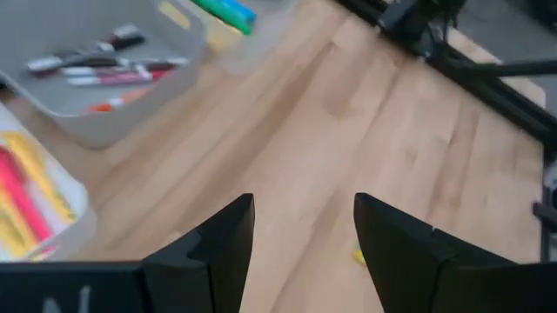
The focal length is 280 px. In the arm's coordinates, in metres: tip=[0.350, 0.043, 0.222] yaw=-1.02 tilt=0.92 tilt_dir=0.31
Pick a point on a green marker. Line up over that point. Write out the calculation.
Green marker: pixel (224, 16)
Going straight down, the gripper lands at: (227, 281)
Offset right in the image ≈ -0.047 m
Offset up in the image ≈ 0.381 m
Image right, in the arm's axes = (cos(yaw), sin(yaw)) = (cos(-1.02), sin(-1.02)) = (0.523, -0.852)
Image up, in the arm's axes = (-sin(yaw), cos(yaw)) = (0.852, 0.523)
Move = offset right × image right + offset up × image up = -0.047 × (0.523, -0.852) + 0.381 × (0.852, 0.523) = (0.300, 0.239) m
Goal = tip + move = (0.350, 0.043) + (0.300, 0.239) = (0.650, 0.282) m
Length of the move = √(0.300² + 0.239²) = 0.384 m
Lined up to begin with (within 0.02 m)? 0.384 ≥ 0.02, so no
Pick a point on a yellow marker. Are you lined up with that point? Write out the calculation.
Yellow marker: pixel (23, 149)
Going straight down, the gripper lands at: (227, 281)
Offset right in the image ≈ -0.218 m
Offset up in the image ≈ 0.111 m
Image right, in the arm's axes = (cos(yaw), sin(yaw)) = (cos(-1.02), sin(-1.02)) = (0.523, -0.852)
Image up, in the arm's axes = (-sin(yaw), cos(yaw)) = (0.852, 0.523)
Move = offset right × image right + offset up × image up = -0.218 × (0.523, -0.852) + 0.111 × (0.852, 0.523) = (-0.019, 0.244) m
Goal = tip + move = (0.350, 0.043) + (-0.019, 0.244) = (0.331, 0.287) m
Length of the move = √((-0.019)² + 0.244²) = 0.245 m
Lined up (within 0.02 m)? 0.245 ≥ 0.02, so no
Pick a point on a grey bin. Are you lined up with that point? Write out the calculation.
Grey bin: pixel (47, 26)
Going straight down, the gripper lands at: (227, 281)
Offset right in the image ≈ -0.233 m
Offset up in the image ≈ 0.244 m
Image right, in the arm's axes = (cos(yaw), sin(yaw)) = (cos(-1.02), sin(-1.02)) = (0.523, -0.852)
Image up, in the arm's axes = (-sin(yaw), cos(yaw)) = (0.852, 0.523)
Move = offset right × image right + offset up × image up = -0.233 × (0.523, -0.852) + 0.244 × (0.852, 0.523) = (0.086, 0.326) m
Goal = tip + move = (0.350, 0.043) + (0.086, 0.326) = (0.436, 0.369) m
Length of the move = √(0.086² + 0.326²) = 0.337 m
Lined up (within 0.02 m)? 0.337 ≥ 0.02, so no
